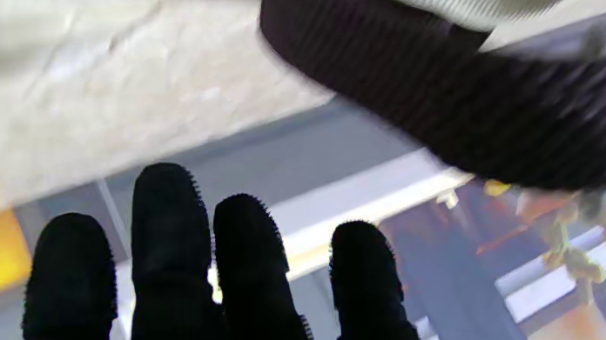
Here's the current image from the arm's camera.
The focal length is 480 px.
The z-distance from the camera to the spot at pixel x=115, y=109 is 12.2 inches.
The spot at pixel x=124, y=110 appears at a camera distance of 12.5 inches.
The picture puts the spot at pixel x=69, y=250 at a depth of 3.9 inches.
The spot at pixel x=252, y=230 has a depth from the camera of 4.4 inches.
